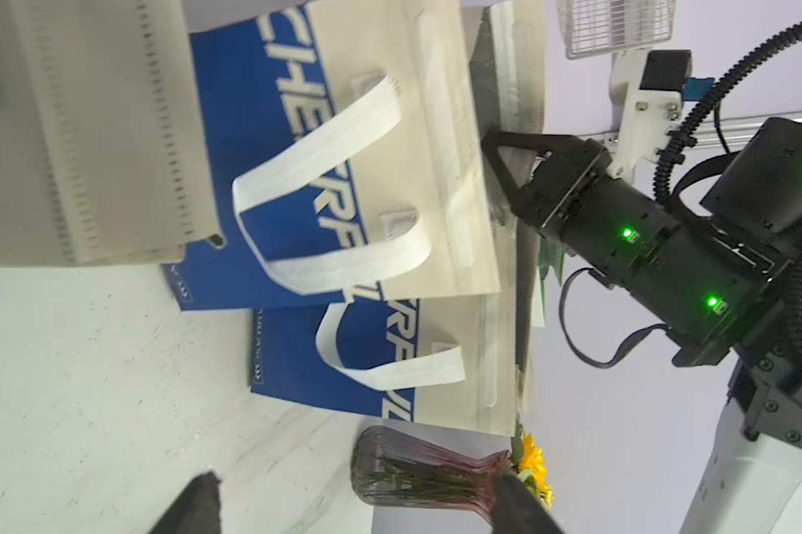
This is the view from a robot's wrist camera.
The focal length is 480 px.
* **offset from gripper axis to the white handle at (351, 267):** 0.6cm left, then 6.0cm down
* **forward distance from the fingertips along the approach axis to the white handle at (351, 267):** 18.4cm
